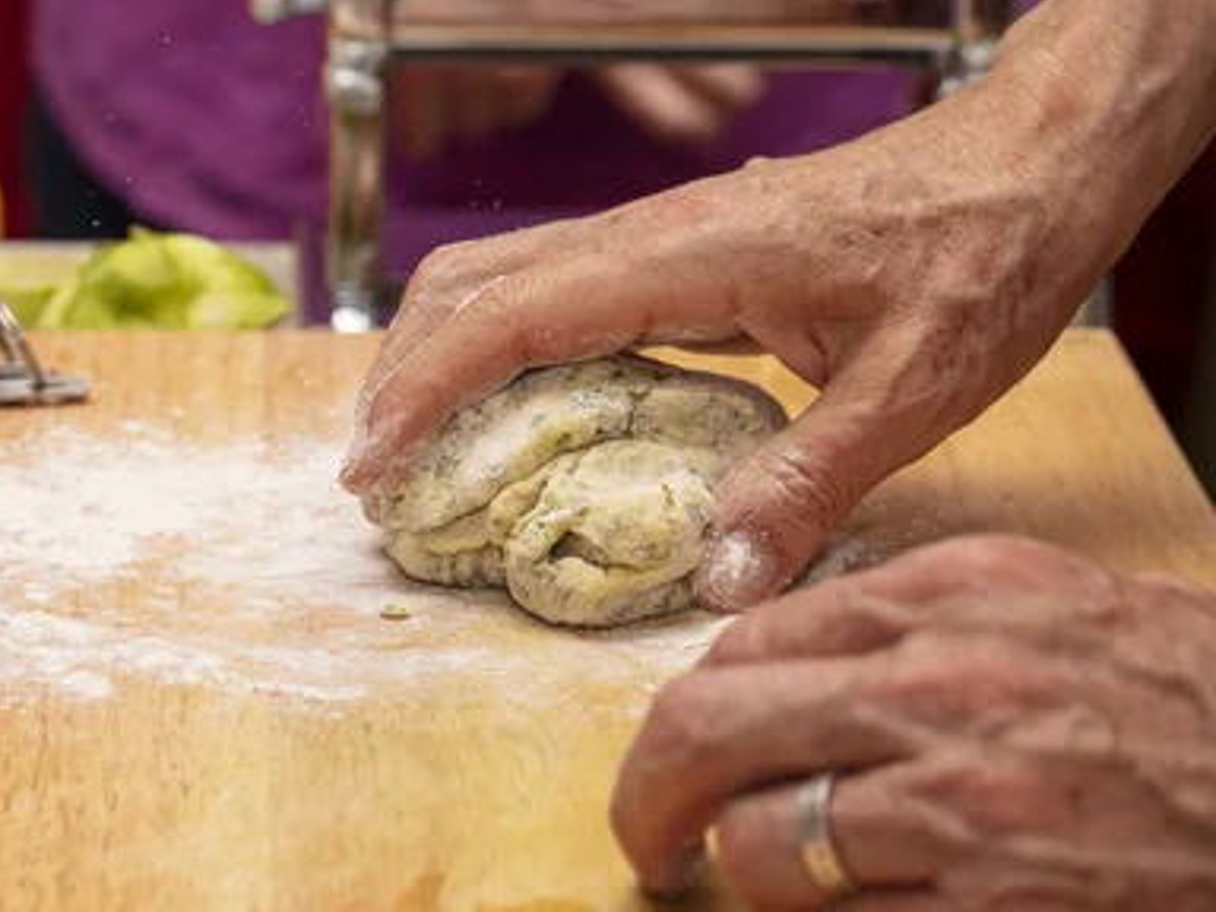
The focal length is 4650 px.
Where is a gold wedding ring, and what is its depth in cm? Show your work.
Location: (821, 840)
Edges: (809, 780), (834, 897)
Span in pixels = √((834 − 809)² + (897 − 780)²) = 120 px
Actual span ≈ 2.3 cm
Depth = focal length × actual span ÷ span in pixels = 4650 × 2.3 ÷ 120 = 89.1 cm
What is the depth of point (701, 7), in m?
1.232
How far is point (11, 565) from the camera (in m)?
1.079
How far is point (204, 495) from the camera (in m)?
1.123
